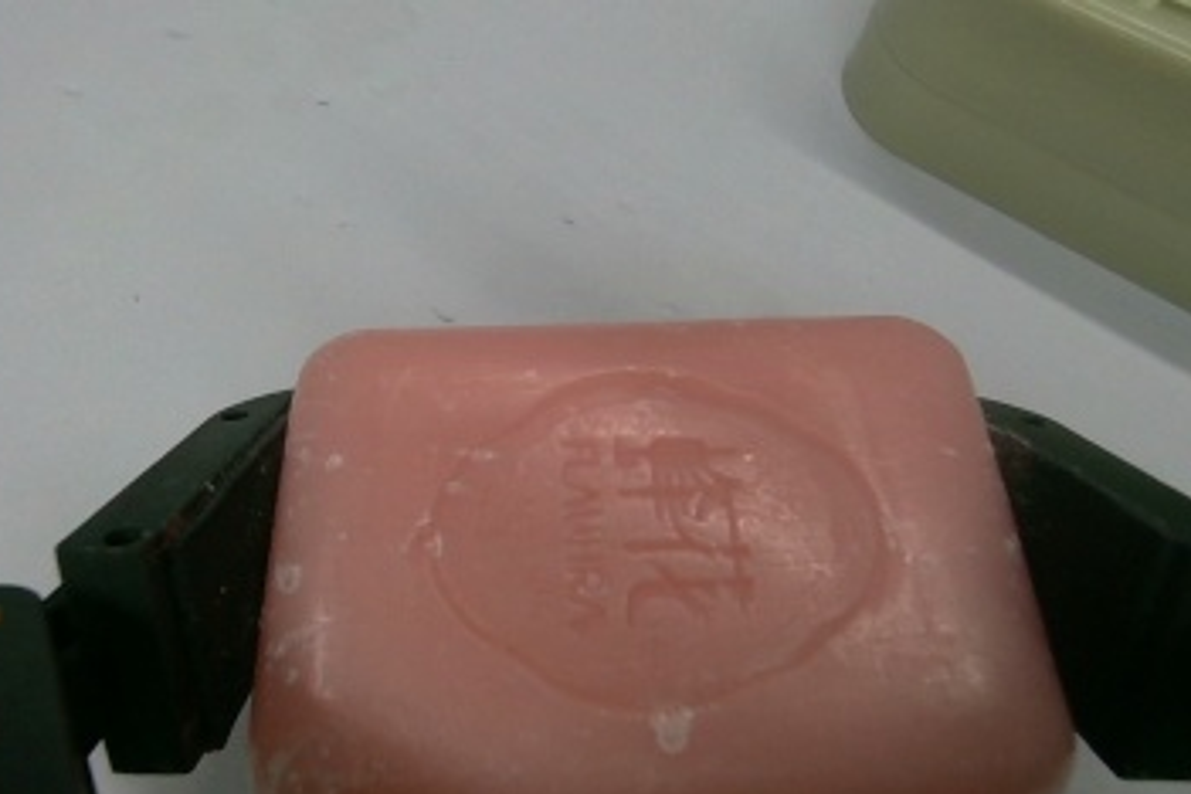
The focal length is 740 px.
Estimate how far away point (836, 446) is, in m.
0.071
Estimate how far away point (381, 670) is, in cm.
6.2
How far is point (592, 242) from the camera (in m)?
0.123
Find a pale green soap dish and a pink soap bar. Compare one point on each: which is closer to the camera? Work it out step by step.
Pale green soap dish: at (1087, 110), depth ≈ 10.6 cm
Pink soap bar: at (653, 595), depth ≈ 6.4 cm
Comparison: 6.4 < 10.6
Closer: pink soap bar
